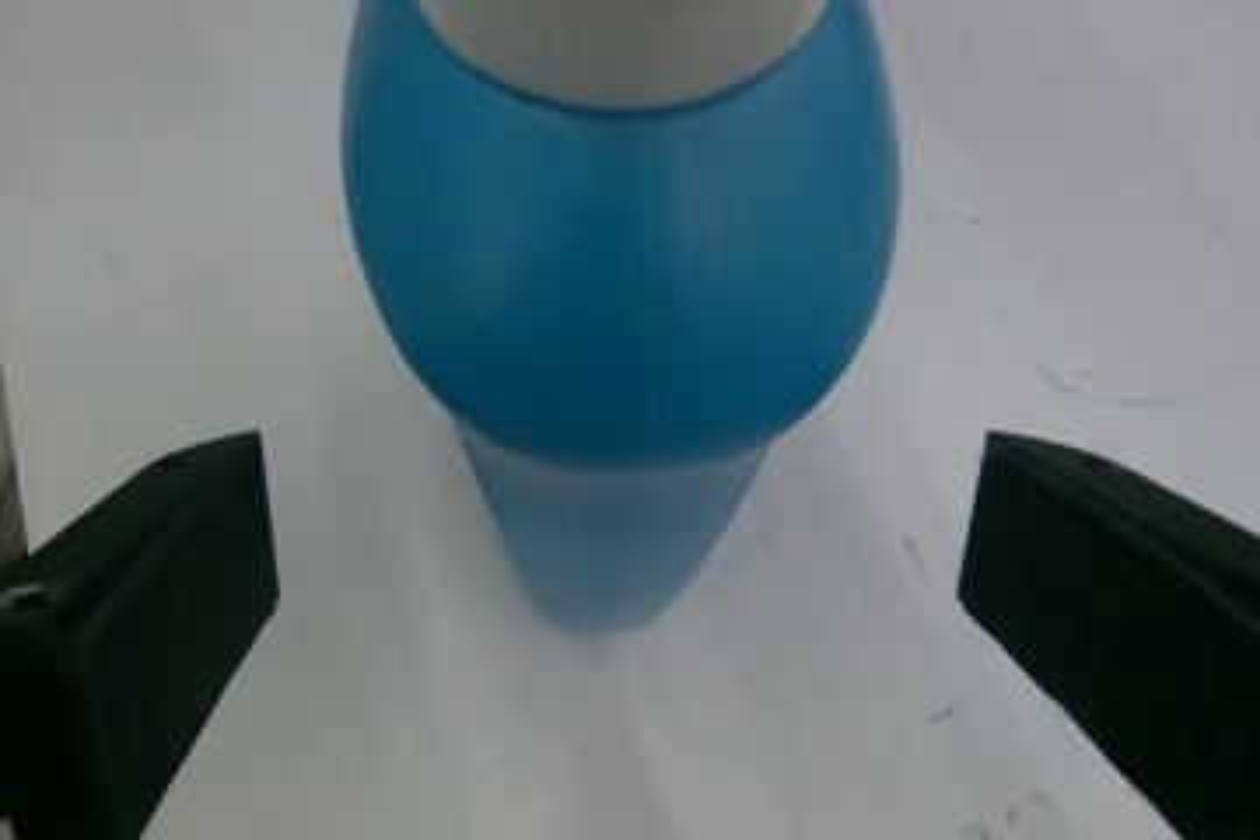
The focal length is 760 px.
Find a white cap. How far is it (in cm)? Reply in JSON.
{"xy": [593, 54], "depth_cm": 4.8}
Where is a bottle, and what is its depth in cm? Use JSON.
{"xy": [621, 155], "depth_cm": 5.4}
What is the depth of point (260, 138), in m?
0.27
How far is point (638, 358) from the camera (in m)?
0.06
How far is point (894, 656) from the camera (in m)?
0.20
